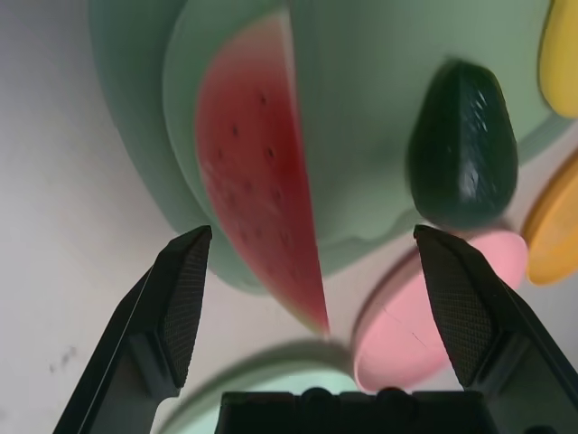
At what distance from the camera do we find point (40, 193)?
0.15 m

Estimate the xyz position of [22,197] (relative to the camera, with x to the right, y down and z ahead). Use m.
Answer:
(-0.112, -0.008, 0.151)

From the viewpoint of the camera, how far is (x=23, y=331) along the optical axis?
17.9 centimetres

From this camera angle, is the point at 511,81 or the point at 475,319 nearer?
the point at 475,319

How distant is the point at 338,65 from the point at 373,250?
0.431 ft

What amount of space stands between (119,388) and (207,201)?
4.89 inches

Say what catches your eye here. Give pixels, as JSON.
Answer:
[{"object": "watermelon", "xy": [252, 181]}]

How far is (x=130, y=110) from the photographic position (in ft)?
0.50

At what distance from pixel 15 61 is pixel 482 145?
8.25 inches

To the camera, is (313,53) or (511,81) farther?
(511,81)

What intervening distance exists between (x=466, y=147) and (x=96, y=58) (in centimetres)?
17.6

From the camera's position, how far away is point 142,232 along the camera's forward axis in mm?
180

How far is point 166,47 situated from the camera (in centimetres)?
14.4

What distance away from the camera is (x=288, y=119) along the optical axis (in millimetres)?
110

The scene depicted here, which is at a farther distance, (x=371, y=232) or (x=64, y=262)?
(x=371, y=232)

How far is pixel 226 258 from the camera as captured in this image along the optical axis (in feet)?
0.68

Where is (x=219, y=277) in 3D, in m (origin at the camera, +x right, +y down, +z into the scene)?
(-0.038, 0.036, 0.210)

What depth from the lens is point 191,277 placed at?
0.10 m
